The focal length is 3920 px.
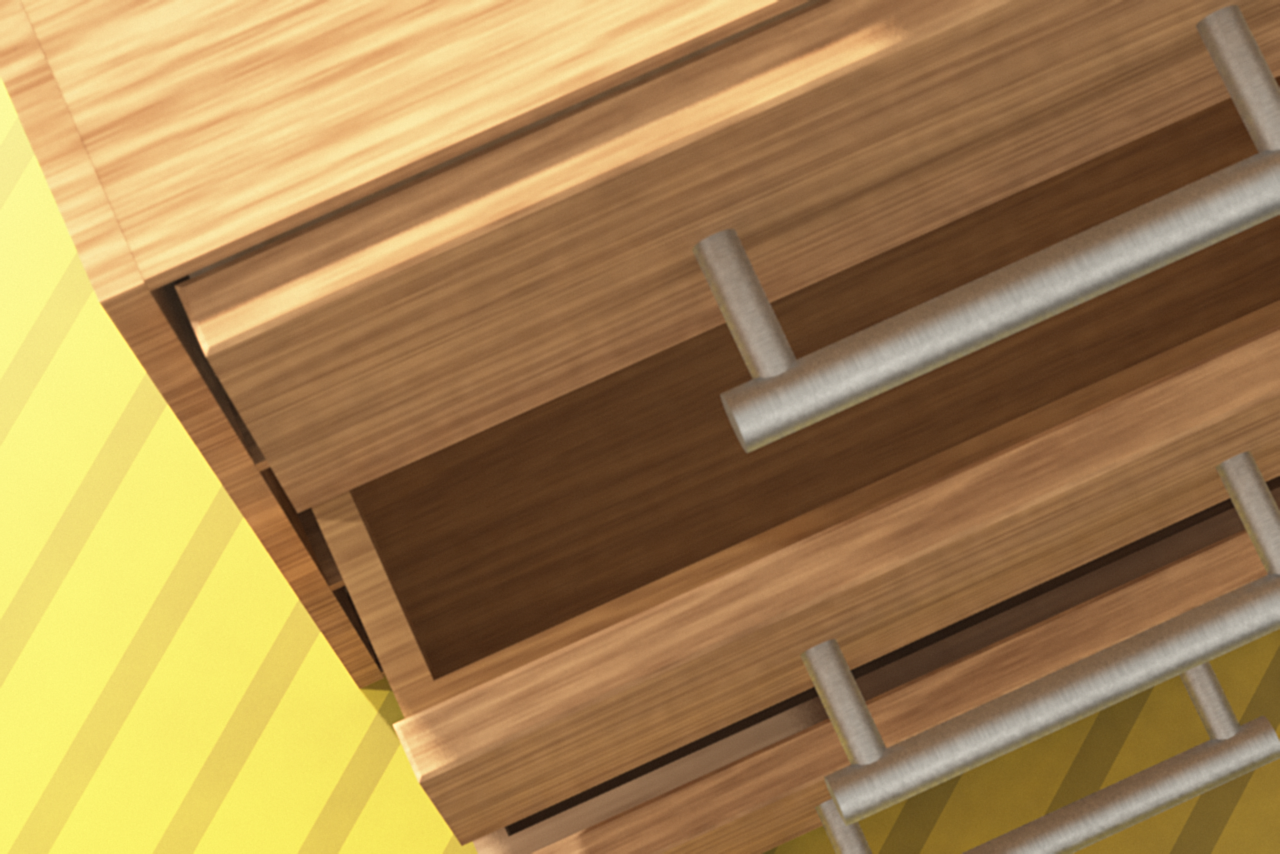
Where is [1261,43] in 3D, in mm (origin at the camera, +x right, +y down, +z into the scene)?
(111, -69, 701)

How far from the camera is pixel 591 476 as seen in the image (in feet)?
2.87

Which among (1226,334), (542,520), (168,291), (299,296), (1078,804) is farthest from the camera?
(1078,804)

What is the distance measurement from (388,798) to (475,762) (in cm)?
29.7

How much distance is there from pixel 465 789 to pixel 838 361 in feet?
0.52

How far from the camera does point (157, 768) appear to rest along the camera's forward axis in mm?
1027

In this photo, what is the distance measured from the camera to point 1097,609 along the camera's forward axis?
2.890 ft

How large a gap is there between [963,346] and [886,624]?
17.1 centimetres

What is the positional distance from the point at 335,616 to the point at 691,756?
0.09 meters

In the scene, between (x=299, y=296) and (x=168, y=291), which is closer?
(x=299, y=296)

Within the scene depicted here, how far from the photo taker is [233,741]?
1028 millimetres

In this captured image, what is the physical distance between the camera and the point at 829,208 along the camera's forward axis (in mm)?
674

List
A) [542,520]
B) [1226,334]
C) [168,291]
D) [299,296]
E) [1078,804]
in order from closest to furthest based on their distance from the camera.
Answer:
[299,296] < [168,291] < [1226,334] < [542,520] < [1078,804]

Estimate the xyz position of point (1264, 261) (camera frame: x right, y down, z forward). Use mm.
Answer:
(141, -37, 883)

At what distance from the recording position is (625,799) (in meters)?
0.90

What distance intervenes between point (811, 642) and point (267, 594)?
28.3cm

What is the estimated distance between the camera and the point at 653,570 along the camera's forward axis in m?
0.87

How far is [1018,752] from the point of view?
3.363ft

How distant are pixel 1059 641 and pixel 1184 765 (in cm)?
7.7

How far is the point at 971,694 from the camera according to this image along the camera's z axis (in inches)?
34.55

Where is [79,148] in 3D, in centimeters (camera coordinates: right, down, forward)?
(-8.3, -4.1, 58.0)

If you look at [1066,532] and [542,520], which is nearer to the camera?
[1066,532]
